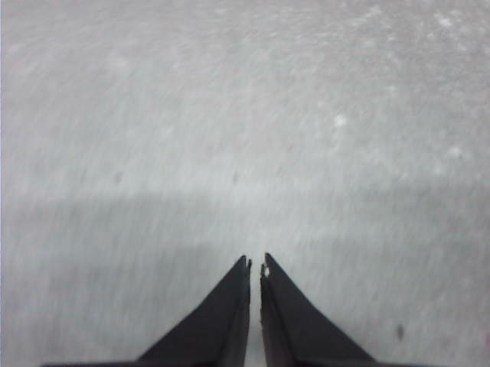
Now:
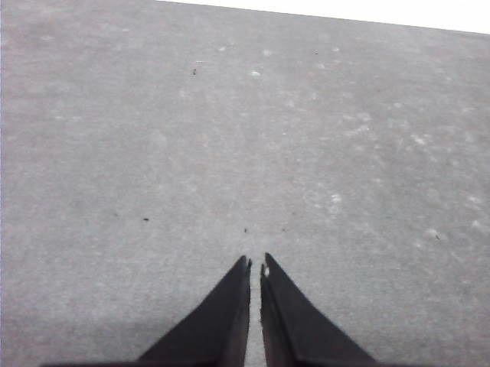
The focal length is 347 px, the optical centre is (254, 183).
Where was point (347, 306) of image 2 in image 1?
[354, 258]
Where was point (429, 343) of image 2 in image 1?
[445, 291]
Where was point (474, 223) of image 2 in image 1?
out of view
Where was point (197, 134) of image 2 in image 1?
[164, 50]
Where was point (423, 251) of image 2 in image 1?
[443, 178]
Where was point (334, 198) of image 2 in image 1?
[338, 121]
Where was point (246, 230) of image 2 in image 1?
[235, 177]
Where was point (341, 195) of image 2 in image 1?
[346, 115]
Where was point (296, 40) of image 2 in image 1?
out of view
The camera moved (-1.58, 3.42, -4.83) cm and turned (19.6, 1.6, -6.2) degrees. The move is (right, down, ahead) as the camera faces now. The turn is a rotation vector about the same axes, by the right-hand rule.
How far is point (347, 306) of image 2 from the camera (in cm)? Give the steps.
In image 1: (354, 258)
Lens distortion: small
Without the rotation = (354, 258) rotated by (-19.6, -1.6, 6.2) degrees = (341, 409)
Disparity in y = 409 − 306 = 103 px
Pixels from centre = 409 − 183 = 226 px
Depth = (focal length × move down − pixels from centre × move ahead) / disparity = (347 × 3.42 − 226 × (-4.83)) / 103 = (1186.74 − (-1091.58)) / 103 = 2278.32 / 103 = 22.1 cm
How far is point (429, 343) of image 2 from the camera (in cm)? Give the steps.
In image 1: (445, 291)
Lens distortion: small
Without the rotation = (445, 291) rotated by (-19.6, -1.6, 6.2) degrees = (448, 466)
Disparity in y = 466 − 343 = 123 px
Pixels from centre = 466 − 183 = 283 px
Depth = (focal length × move down − pixels from centre × move ahead) / disparity = (347 × 3.42 − 283 × (-4.83)) / 123 = (1186.74 − (-1366.89)) / 123 = 2553.63 / 123 = 20.8 cm
